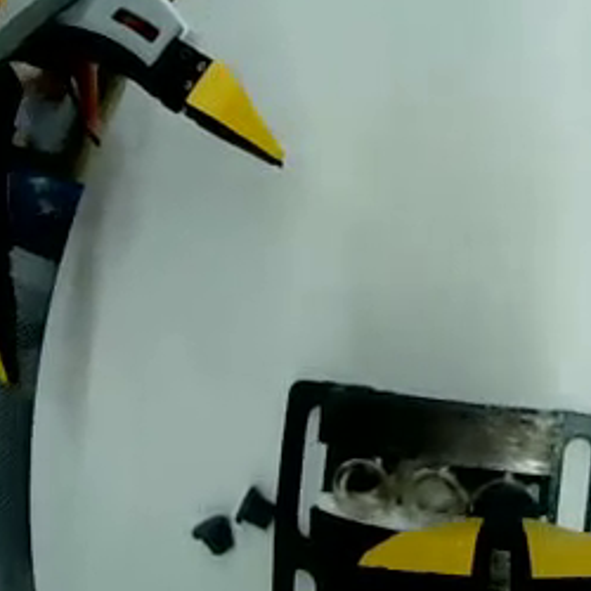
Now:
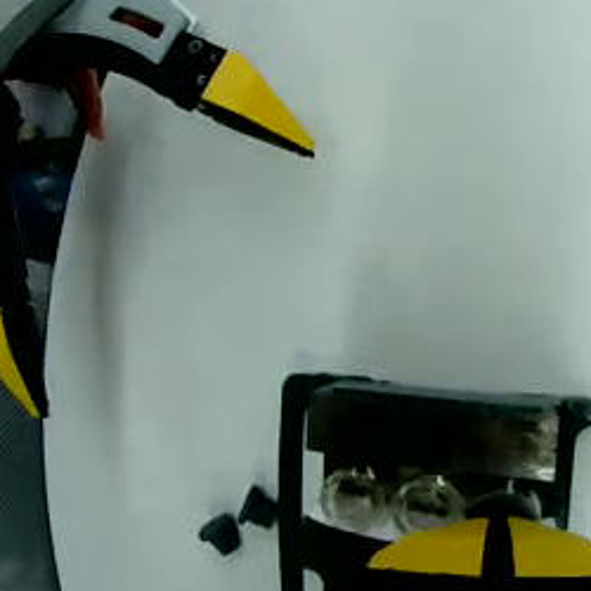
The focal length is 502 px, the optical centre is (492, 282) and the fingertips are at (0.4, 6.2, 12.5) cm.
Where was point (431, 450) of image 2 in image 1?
[434, 443]
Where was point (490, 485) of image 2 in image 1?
[493, 476]
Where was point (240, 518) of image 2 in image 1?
[237, 518]
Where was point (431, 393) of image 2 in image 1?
[432, 395]
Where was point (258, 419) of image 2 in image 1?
[252, 423]
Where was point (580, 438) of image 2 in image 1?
[567, 449]
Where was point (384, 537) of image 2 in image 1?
[390, 526]
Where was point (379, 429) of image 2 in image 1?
[386, 423]
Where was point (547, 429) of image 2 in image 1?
[544, 426]
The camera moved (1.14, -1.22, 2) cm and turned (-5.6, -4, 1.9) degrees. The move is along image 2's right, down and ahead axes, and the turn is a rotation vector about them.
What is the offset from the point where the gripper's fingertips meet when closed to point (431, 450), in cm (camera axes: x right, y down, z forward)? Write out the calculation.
Same point in image 1: (434, 443)
Lens distortion: small
With the camera's turn undone = (434, 443) rotated by (5.6, 4, -1.9) degrees = (475, 391)
Parallax in y = 391 − 450 = -59 px
Pixels from centre = 391 − 282 = 109 px
Depth = (focal length × move down − pixels from centre × move ahead) / parallax = (502 × (-1.22) − 109 × 2) / (-59) = (-612.44 − 218) / (-59) = -830.44 / (-59) = 14.1 cm
Right of the camera ≈ -1.8 cm
Down from the camera ≈ 4.9 cm
From the fingertips = (right, down, depth) − fingertips = (-1.8, 4.9, 14.1) − (0.4, 6.2, 12.5) = (-2.2, -1.3, 1.6) cm
Would the fingertips close on that exact spot? no
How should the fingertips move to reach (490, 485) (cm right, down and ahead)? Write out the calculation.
Same point in image 1: (493, 476)
Lens distortion: significant, but it mostly cancels in the depth
With the camera's turn undone = (493, 476) rotated by (5.6, 4, -1.9) degrees = (533, 421)
Parallax in y = 421 − 485 = -64 px
Pixels from centre = 421 − 282 = 139 px
Depth = (focal length × move down − pixels from centre × move ahead) / parallax = (502 × (-1.22) − 139 × 2) / (-64) = (-612.44 − 278) / (-64) = -890.44 / (-64) = 13.9 cm
Right of the camera ≈ -0.1 cm
Down from the camera ≈ 6.0 cm
From the fingertips = (right, down, depth) − fingertips = (-0.1, 6.0, 13.9) − (0.4, 6.2, 12.5) = (-0.5, -0.2, 1.4) cm
Would the fingertips close on that exact spot? maybe
